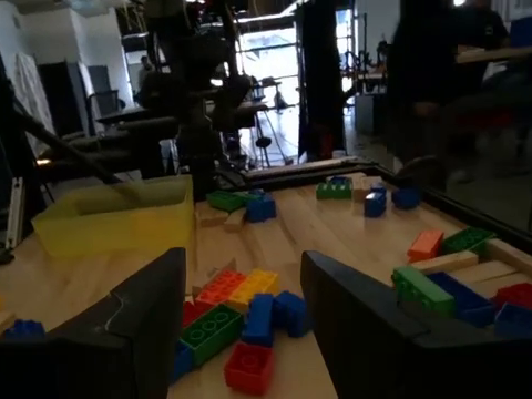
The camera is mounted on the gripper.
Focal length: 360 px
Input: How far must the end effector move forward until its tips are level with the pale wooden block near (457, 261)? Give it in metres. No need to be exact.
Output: about 0.24m
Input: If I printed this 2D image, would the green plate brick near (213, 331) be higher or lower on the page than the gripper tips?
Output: lower
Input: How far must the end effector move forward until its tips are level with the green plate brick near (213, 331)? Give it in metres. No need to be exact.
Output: about 0.18m
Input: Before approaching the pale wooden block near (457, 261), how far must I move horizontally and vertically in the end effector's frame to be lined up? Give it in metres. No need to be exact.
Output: 0.25m to the right and 0.14m down
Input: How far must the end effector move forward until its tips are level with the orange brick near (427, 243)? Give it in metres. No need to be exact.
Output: about 0.27m
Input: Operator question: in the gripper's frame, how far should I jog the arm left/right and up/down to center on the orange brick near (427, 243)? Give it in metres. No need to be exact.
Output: 0.23m to the right and 0.13m down
